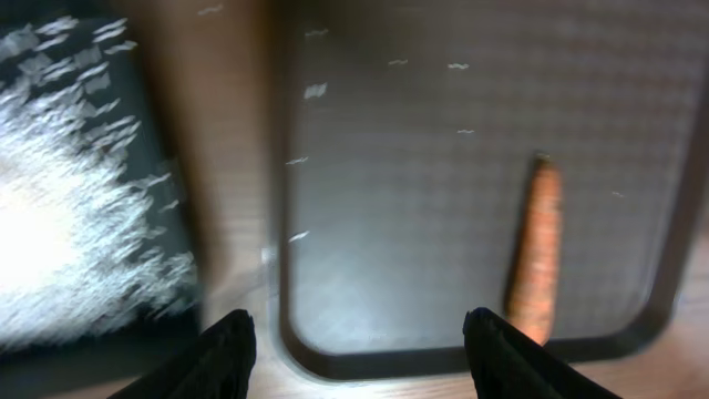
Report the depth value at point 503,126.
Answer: 227 millimeters
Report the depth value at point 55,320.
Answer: 205 millimeters
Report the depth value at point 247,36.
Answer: 190 millimeters
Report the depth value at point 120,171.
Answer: 193 millimeters
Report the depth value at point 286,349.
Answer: 233 millimeters
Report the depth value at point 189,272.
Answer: 213 millimeters
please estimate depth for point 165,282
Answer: 211 millimeters
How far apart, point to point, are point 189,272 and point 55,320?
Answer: 79 millimeters
